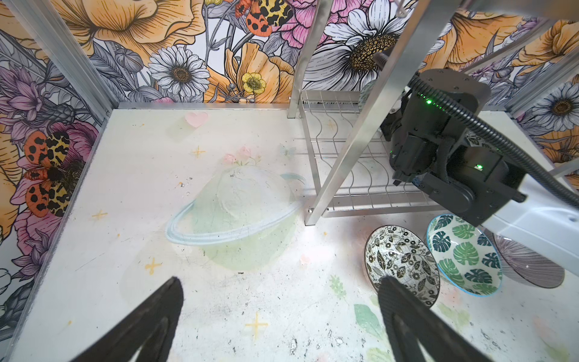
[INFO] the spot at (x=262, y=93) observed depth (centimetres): 54.0
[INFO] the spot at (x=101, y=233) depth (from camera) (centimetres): 34.3
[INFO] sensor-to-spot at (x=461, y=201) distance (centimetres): 21.4
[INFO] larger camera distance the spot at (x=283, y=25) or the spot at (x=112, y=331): spot at (x=283, y=25)
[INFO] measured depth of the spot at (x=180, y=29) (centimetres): 40.0
